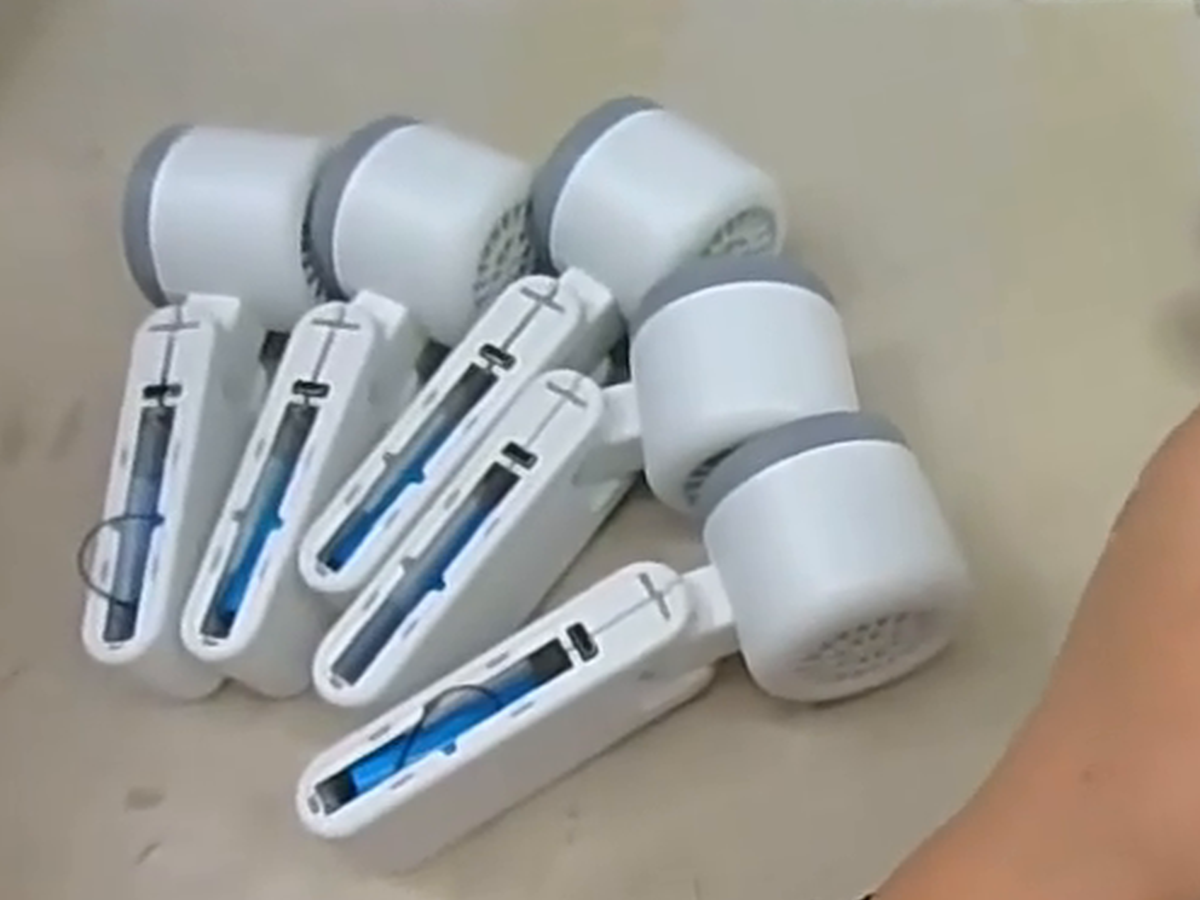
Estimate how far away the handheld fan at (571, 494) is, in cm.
37.2
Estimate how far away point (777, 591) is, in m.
0.323
